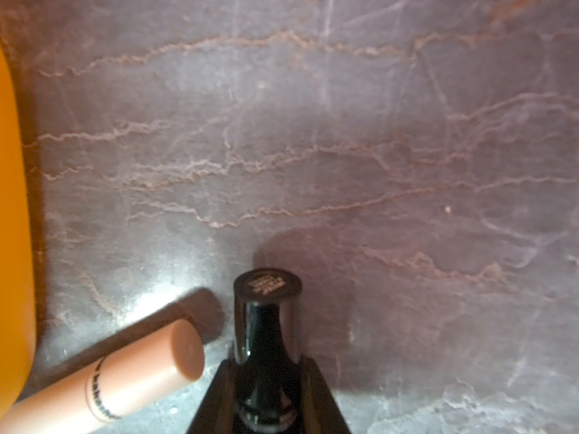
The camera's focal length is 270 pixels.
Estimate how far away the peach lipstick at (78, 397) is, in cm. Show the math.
Real span ≈ 1.8 cm
Opposite edges: (68, 376), (94, 430)
Span in pixels = √((94 - 68)² + (430 - 376)²) = 60 px
Depth = focal length × real span / span in pixels = 270 × 1.8 / 60 = 8.1 cm
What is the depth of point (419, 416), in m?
0.100
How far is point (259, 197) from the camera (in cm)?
8.4
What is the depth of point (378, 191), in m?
0.083
